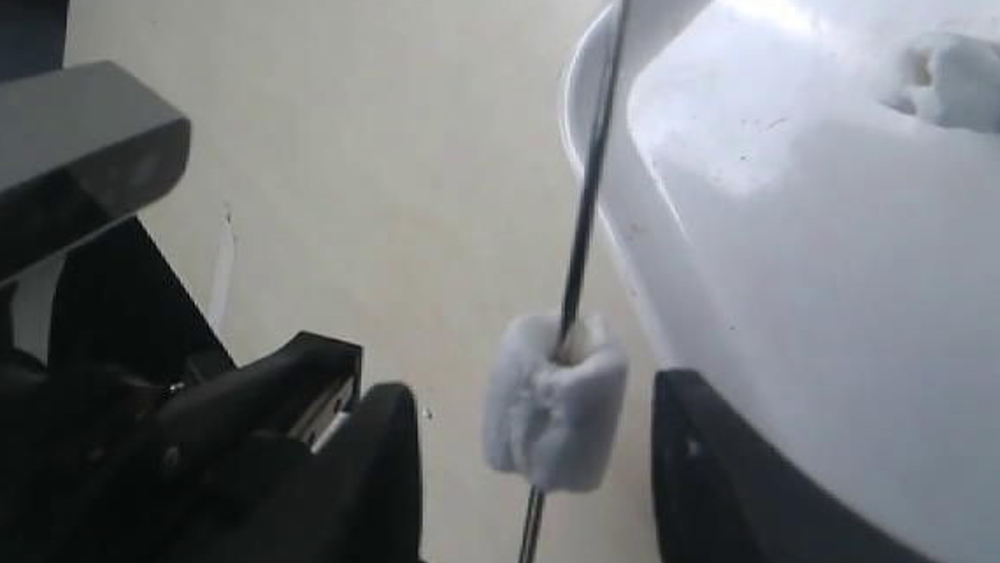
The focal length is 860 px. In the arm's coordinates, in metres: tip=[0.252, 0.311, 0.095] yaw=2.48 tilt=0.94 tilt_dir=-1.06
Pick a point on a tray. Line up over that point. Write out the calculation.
Tray: pixel (862, 267)
Going straight down, the gripper lands at: (909, 362)
Gap right in the picture ≈ -0.011 m
Gap up in the picture ≈ 0.019 m
Picture right, in the arm's axes = (cos(yaw), sin(yaw)) = (cos(2.48), sin(2.48)) = (-0.789, 0.614)
Picture up, in the arm's axes = (-sin(yaw), cos(yaw)) = (-0.614, -0.789)
Move = gap right × picture right + gap up × picture up = -0.011 × (-0.789, 0.614) + 0.019 × (-0.614, -0.789) = (-0.003, -0.022) m
New position = tip + move = (0.252, 0.311) + (-0.003, -0.022) = (0.249, 0.289) m
Length of the move = √((-0.003)² + (-0.022)²) = 0.022 m
Lined up before moving (within 0.02 m)? 0.022 ≥ 0.02, so no
